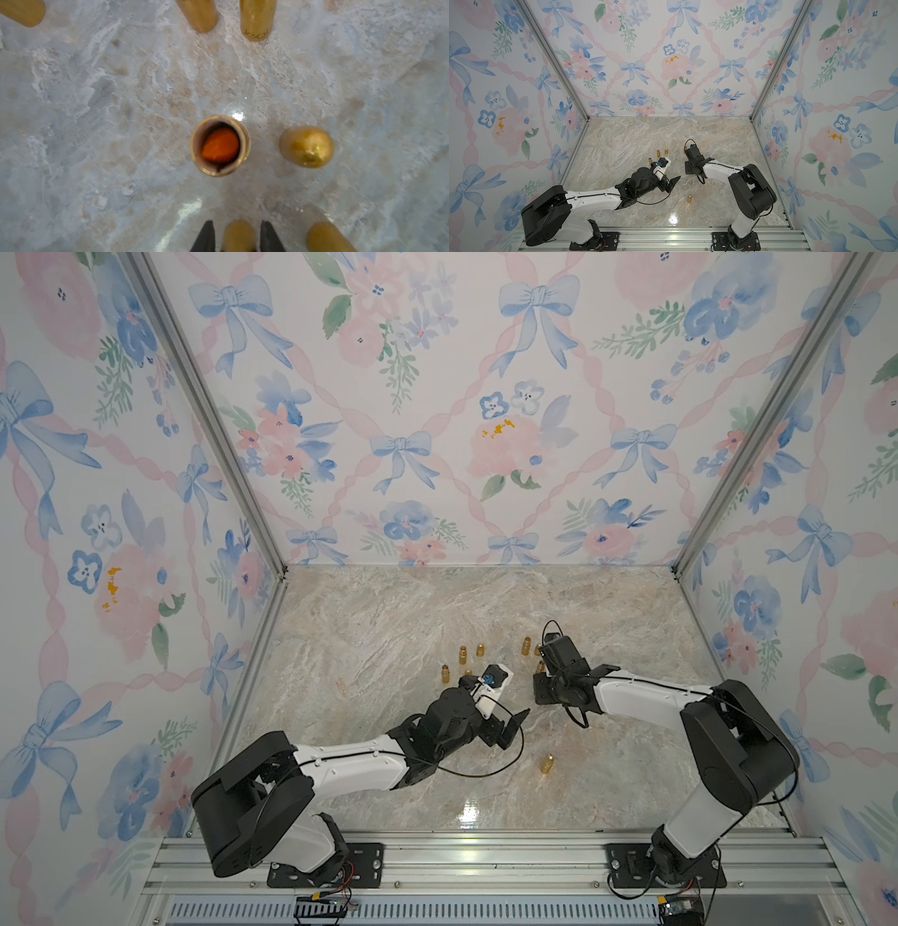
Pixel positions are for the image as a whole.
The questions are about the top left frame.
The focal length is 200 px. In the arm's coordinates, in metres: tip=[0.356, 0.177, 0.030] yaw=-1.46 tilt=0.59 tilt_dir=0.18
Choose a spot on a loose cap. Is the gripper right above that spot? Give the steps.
Loose cap: at (305, 145)
Spot straight below the gripper: (242, 218)
Error right in the image ≈ 0.026 m
Error up in the image ≈ 0.037 m
Image right, in the arm's axes = (cos(yaw), sin(yaw)) = (cos(-1.46), sin(-1.46)) = (0.111, -0.994)
Image up, in the arm's axes = (-sin(yaw), cos(yaw)) = (0.994, 0.111)
Move = error right * image right + error up * image up = 0.026 * (0.111, -0.994) + 0.037 * (0.994, 0.111) = (0.040, -0.022) m
New position = tip + move = (0.356, 0.177) + (0.040, -0.022) = (0.396, 0.155) m
Length of the move = sqrt(0.040^2 + (-0.022)^2) = 0.046 m
Lined up (within 0.02 m)? 0.046 >= 0.02, so no
